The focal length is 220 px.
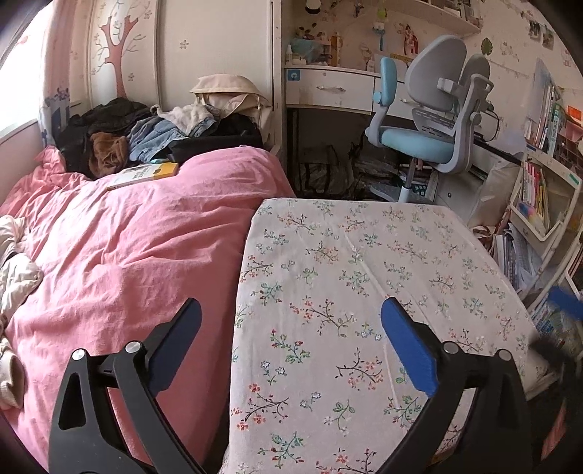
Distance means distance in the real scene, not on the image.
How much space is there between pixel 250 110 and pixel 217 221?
0.667 meters

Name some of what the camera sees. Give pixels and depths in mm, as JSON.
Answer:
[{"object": "blue-grey desk chair", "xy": [429, 127], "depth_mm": 613}, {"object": "pink bed", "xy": [128, 255], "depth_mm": 291}, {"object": "floral-cloth table", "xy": [345, 261], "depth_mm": 346}, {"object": "yellow book", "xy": [146, 174], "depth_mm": 556}]

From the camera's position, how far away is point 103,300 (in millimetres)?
201

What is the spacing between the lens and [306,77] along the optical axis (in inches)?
32.91

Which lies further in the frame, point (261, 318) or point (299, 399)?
point (261, 318)

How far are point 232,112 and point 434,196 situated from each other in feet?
3.709

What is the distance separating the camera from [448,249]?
36.9 centimetres

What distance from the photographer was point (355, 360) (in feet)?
0.714

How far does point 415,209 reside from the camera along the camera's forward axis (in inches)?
18.72

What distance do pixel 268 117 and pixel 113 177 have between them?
25.85 inches

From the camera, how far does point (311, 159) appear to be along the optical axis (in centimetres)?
136.9

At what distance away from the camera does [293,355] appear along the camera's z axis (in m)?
0.224

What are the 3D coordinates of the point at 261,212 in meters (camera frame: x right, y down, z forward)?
(-0.057, -0.050, 0.437)

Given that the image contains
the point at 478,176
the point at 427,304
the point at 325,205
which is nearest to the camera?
the point at 427,304

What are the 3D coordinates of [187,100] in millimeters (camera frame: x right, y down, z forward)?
(-516, -690, 893)

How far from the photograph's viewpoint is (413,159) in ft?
2.713

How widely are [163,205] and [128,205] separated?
0.115m

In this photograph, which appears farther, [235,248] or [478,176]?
[478,176]
